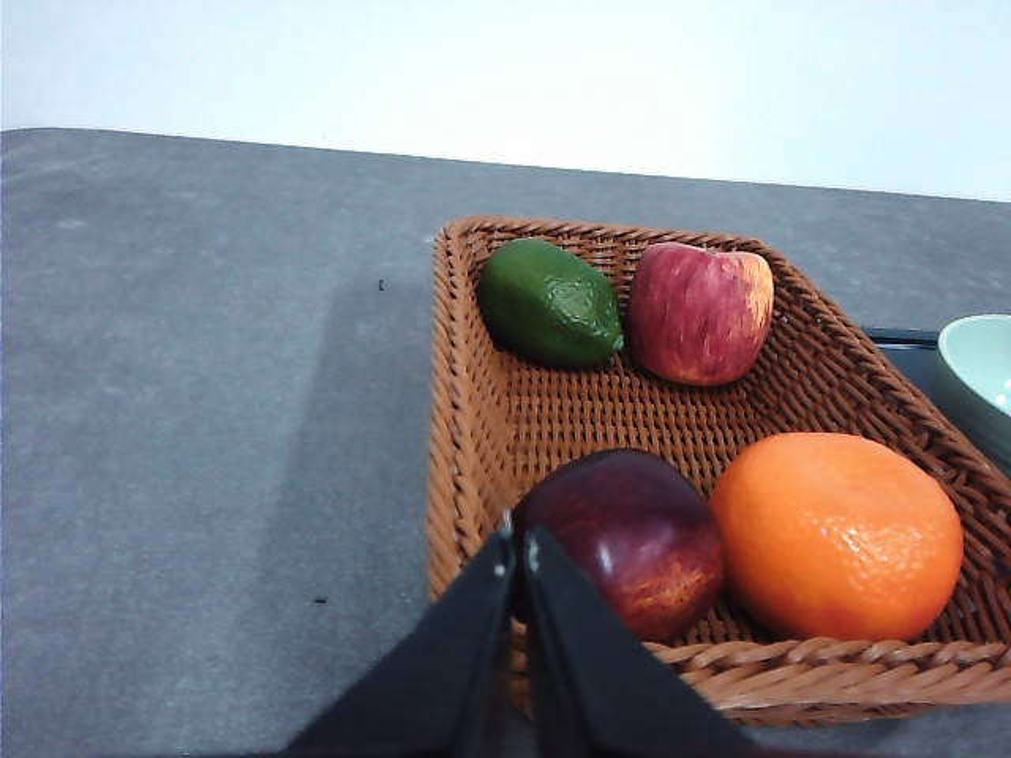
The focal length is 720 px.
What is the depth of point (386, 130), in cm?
67.3
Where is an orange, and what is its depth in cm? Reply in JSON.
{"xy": [838, 536], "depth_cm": 21.2}
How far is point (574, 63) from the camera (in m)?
0.658
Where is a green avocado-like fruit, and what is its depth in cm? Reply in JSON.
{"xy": [552, 302], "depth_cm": 34.7}
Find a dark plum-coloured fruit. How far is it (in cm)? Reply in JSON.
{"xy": [620, 539], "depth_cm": 20.0}
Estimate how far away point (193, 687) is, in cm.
22.0
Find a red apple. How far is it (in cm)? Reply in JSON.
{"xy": [699, 313], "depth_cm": 33.6}
